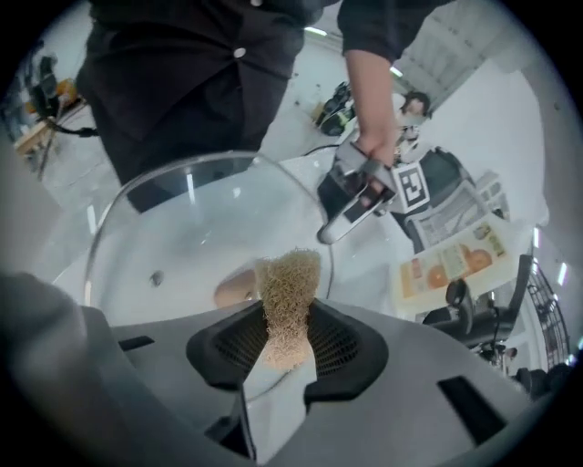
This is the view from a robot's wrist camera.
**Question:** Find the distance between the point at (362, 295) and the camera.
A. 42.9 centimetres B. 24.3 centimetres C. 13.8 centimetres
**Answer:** B

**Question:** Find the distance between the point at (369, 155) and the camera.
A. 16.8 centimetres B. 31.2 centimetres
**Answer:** A

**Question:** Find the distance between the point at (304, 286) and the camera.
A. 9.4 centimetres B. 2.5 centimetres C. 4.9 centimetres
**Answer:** A

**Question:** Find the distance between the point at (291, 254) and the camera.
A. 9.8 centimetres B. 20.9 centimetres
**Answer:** A

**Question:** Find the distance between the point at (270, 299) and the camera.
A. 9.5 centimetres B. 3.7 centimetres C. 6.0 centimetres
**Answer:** A

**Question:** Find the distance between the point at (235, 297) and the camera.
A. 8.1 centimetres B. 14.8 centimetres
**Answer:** B

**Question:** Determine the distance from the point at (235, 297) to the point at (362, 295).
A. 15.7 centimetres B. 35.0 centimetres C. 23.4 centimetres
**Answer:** C

